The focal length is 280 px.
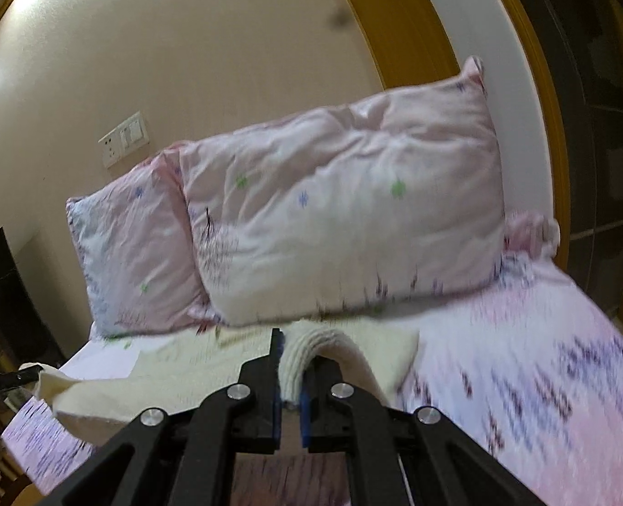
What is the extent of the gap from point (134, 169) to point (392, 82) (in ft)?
1.819

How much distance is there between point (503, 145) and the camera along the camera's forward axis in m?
0.422

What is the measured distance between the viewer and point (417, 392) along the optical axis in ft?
0.901

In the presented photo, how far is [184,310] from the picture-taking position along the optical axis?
536 mm

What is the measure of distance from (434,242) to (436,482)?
1.167ft

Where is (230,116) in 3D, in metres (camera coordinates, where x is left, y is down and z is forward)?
(0.156, -0.275, 0.494)

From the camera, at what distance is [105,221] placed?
50.7 cm

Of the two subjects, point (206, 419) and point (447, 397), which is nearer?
point (206, 419)

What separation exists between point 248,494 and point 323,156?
42.8cm

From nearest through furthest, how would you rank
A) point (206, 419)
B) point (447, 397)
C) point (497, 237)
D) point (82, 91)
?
point (206, 419) < point (447, 397) < point (497, 237) < point (82, 91)

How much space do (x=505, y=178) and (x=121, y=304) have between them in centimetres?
86.7

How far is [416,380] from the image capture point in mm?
291

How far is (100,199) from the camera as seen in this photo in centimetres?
50.5

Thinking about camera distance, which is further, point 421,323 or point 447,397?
point 421,323

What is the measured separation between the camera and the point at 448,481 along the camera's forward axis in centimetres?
4.2

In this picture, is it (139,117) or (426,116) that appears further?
(139,117)

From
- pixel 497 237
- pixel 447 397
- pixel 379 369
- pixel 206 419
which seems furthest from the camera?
pixel 497 237

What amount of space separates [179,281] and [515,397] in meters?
0.596

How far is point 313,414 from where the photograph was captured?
2.83 inches

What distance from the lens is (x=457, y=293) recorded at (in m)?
0.422

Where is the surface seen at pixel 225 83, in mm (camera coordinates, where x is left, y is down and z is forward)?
(165, -344, 470)

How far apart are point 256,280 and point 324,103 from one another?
0.343 meters

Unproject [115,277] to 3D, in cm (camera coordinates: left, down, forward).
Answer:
(44.1, 5.0, 52.0)
